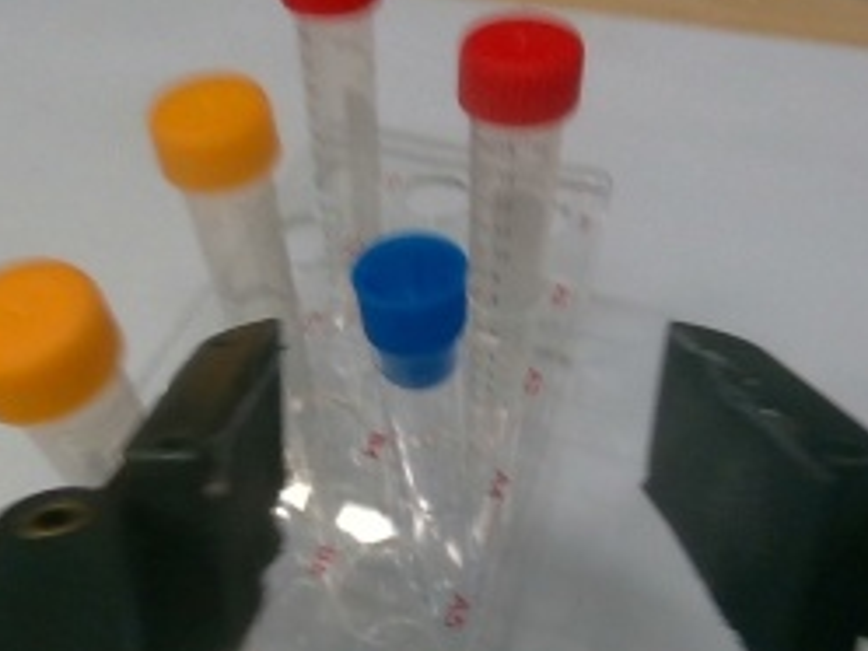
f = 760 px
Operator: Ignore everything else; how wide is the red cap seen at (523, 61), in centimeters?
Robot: ~2.0 cm.
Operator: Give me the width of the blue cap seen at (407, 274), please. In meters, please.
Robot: ~0.014 m.
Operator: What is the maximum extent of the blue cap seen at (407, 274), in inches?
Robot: ~0.9 in.
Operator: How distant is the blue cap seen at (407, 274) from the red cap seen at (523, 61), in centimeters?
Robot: ~4.3 cm.
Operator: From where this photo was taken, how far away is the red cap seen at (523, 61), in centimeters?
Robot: ~12.1 cm.
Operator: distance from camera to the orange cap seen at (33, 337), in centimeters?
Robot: ~9.5 cm.
